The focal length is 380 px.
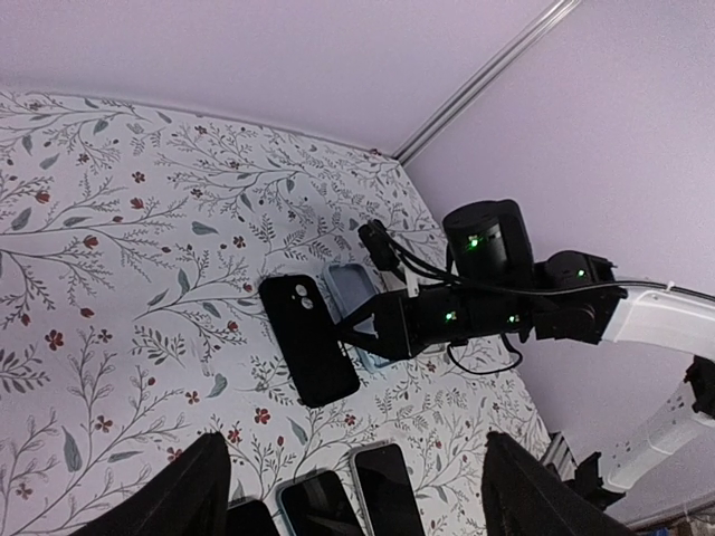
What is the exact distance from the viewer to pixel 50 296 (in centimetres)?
25.3

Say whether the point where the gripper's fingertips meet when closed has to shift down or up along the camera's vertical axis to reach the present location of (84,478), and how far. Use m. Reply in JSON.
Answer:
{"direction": "down", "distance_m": 0.106}

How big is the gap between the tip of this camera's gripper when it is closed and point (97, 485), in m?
0.245

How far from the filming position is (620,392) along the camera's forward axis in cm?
59.4

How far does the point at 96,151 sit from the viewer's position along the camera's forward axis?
0.356 m

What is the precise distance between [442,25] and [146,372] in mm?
682

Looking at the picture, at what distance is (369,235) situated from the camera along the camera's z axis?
15.35 inches

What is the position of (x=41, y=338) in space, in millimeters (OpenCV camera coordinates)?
(-251, 61, 231)

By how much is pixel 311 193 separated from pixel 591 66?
61.3 centimetres

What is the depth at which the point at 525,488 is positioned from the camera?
0.065m

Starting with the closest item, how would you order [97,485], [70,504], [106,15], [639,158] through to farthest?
[70,504], [97,485], [106,15], [639,158]

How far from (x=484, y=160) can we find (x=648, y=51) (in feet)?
1.428

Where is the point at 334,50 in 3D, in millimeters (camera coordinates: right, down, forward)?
(-31, -338, 544)

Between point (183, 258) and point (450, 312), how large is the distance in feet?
0.890

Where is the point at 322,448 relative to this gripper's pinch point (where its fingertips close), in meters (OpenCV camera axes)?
(-0.032, 0.133, 0.254)

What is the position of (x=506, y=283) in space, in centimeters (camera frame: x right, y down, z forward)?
(13.2, 1.8, 31.2)

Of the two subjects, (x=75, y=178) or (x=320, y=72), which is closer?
(x=75, y=178)

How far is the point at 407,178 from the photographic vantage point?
33.27 inches

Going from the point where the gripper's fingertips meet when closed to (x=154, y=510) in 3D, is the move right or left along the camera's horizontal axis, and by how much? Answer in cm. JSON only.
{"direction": "left", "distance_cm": 3.8}

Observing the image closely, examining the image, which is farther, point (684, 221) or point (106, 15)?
point (684, 221)

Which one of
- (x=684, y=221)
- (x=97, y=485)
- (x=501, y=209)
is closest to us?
(x=97, y=485)

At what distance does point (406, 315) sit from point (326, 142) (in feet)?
1.492

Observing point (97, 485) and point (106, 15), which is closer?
point (97, 485)

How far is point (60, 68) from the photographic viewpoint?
0.340m

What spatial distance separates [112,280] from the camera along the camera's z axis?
0.992 ft

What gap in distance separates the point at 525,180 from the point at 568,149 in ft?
0.366

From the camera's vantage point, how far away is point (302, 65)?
54.6 cm
